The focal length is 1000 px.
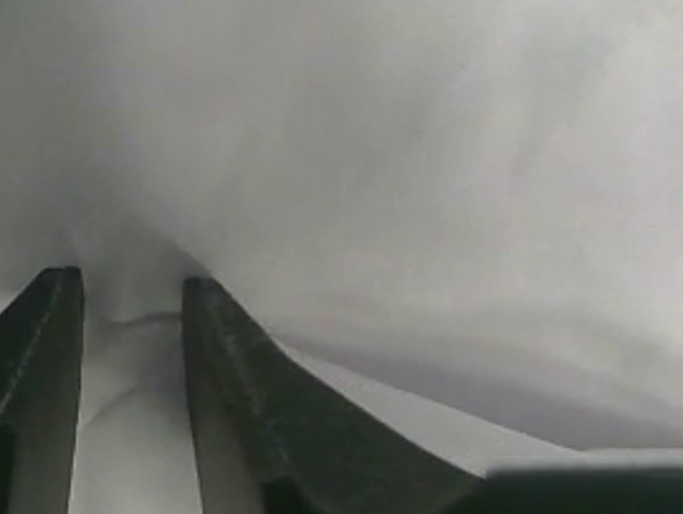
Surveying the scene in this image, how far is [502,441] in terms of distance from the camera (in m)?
0.168

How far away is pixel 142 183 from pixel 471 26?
48mm

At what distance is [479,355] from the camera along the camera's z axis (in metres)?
0.156

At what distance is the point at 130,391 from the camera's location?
6.26 inches

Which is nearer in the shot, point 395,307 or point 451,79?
point 451,79

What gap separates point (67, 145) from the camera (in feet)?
0.428

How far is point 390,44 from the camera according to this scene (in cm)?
12.2

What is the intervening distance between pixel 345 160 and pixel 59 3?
0.042 m

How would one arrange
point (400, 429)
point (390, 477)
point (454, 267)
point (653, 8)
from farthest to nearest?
point (400, 429) → point (454, 267) → point (653, 8) → point (390, 477)

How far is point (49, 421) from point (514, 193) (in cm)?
6.7

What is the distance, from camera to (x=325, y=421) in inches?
3.65

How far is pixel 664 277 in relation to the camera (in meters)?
0.147

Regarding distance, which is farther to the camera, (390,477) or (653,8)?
(653,8)

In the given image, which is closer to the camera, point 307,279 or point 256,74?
point 256,74

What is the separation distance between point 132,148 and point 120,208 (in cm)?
1.1

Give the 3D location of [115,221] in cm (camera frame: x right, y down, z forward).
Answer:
(-3.2, -0.5, 13.9)

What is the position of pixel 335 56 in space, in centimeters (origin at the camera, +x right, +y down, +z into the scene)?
(-0.1, -2.5, 12.3)

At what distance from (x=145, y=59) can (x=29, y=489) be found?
2.16 inches

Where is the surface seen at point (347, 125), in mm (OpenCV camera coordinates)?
(1, -17, 130)

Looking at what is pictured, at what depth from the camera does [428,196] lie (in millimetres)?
137

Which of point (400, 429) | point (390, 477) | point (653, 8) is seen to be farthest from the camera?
point (400, 429)

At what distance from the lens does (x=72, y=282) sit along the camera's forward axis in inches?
5.46
